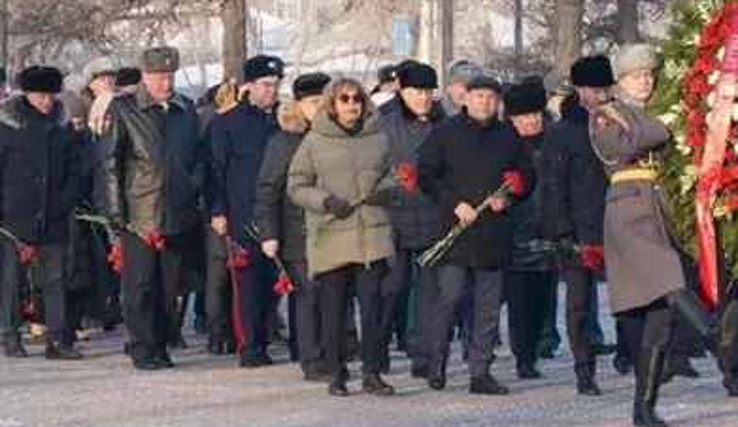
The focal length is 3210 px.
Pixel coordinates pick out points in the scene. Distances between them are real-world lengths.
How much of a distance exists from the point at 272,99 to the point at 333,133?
6.77 feet

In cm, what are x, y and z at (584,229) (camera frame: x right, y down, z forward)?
(119, 9, 1766)

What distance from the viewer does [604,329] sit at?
2249 cm

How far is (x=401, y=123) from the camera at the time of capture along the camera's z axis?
18.8m

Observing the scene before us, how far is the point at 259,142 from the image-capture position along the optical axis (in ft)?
63.4

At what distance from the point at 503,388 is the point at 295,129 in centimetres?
210

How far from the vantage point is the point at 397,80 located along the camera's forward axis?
1980 cm

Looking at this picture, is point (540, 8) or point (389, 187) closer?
point (389, 187)

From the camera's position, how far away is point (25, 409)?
1652 cm

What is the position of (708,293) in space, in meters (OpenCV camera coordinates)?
(1.79, 0.42, 16.83)

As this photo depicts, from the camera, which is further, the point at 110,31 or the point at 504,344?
the point at 110,31

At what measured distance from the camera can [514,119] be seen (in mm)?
18407

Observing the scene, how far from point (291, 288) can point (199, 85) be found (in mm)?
59342

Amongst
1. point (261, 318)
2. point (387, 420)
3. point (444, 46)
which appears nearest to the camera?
point (387, 420)

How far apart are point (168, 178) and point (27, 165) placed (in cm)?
126

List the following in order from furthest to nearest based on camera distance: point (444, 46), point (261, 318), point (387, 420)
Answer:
point (444, 46)
point (261, 318)
point (387, 420)

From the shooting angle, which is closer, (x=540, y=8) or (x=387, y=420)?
(x=387, y=420)

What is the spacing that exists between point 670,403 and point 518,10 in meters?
27.6

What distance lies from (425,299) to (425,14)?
56458mm

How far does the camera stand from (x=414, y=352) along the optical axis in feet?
60.9

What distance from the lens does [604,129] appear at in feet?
52.1

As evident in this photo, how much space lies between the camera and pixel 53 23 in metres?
39.5

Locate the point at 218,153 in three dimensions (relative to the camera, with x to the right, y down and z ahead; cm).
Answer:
(-91, -36, 1930)
